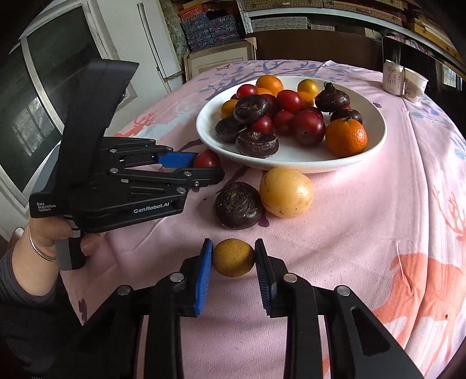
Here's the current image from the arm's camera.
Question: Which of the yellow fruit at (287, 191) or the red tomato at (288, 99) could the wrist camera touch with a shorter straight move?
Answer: the yellow fruit

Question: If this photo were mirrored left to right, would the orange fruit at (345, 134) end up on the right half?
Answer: no

